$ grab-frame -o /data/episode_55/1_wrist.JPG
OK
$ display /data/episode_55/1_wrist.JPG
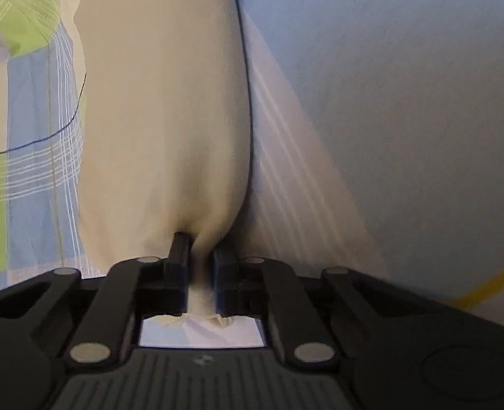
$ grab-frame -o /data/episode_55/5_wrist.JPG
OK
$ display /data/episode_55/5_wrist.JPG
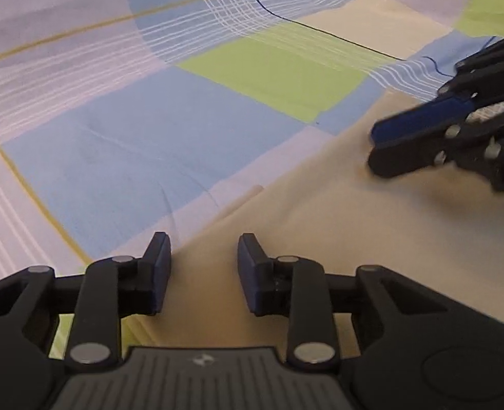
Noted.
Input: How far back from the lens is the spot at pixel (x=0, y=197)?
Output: 7.9 in
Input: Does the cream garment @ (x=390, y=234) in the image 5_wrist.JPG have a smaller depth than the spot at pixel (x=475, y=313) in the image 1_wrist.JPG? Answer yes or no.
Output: no
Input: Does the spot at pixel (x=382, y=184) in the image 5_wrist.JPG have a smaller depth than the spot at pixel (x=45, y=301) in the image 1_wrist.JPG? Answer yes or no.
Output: no
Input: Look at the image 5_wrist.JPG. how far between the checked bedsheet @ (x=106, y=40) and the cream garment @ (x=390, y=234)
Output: 11.6 in
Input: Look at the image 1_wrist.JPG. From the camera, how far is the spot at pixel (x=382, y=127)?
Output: 4.0 in
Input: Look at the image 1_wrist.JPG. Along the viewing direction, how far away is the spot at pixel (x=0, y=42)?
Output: 19.5 in
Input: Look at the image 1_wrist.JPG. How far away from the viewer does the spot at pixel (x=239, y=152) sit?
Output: 5.3 in
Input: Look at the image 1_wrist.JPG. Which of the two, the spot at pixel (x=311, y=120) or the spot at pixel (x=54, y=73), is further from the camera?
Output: the spot at pixel (x=54, y=73)
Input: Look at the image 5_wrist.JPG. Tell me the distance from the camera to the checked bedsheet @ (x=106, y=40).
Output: 12.3 in
